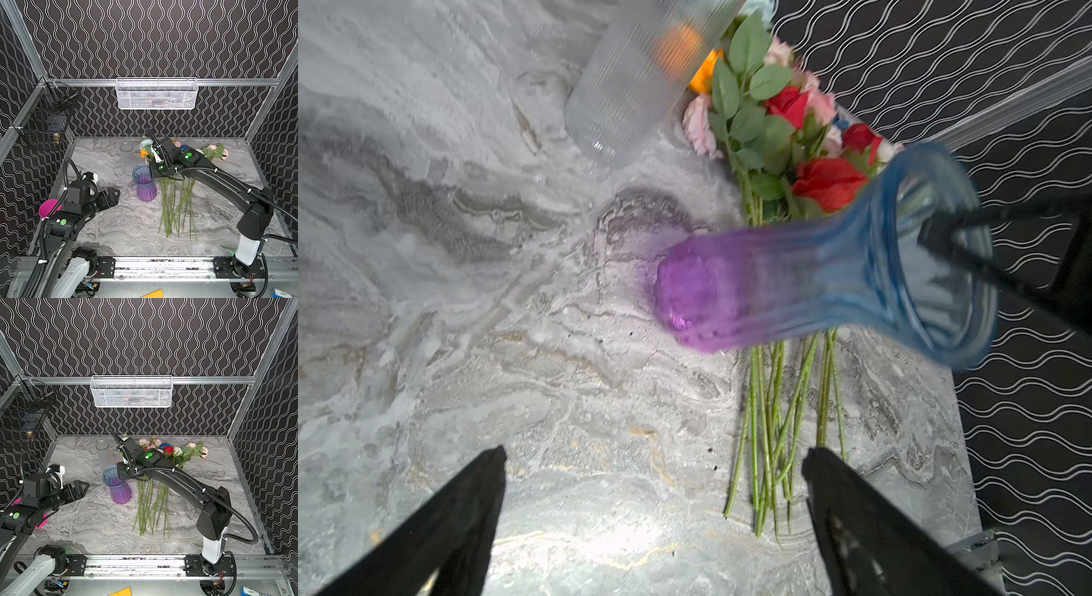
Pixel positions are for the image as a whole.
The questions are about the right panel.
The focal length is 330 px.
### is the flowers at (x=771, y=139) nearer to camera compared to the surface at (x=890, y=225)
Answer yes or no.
No

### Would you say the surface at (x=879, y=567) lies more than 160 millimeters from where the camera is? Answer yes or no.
No

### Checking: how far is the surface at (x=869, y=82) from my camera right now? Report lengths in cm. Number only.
66.8

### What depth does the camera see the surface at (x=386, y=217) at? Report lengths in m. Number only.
0.213

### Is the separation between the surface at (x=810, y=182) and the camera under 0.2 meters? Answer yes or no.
No

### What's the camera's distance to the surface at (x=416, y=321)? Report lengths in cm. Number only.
21.6

